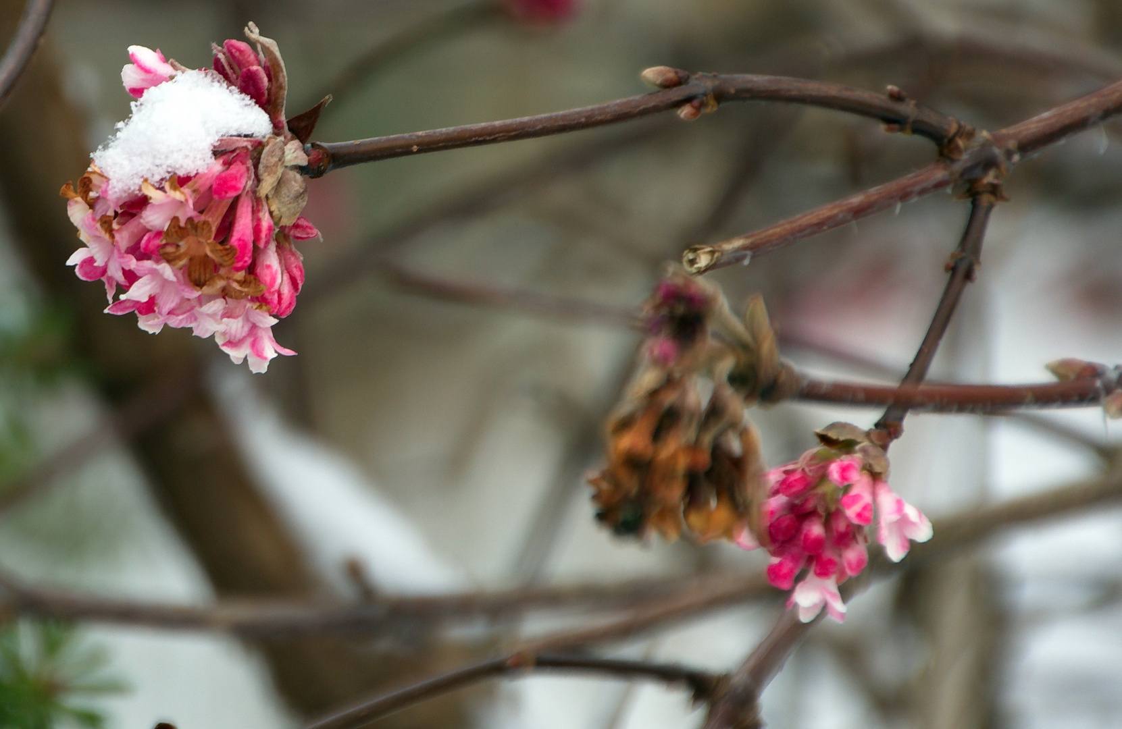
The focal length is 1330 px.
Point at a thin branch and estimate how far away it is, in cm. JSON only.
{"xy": [642, 108], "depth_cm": 19.3}
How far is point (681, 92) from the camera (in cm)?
19.7
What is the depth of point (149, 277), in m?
0.193
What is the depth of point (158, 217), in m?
0.190
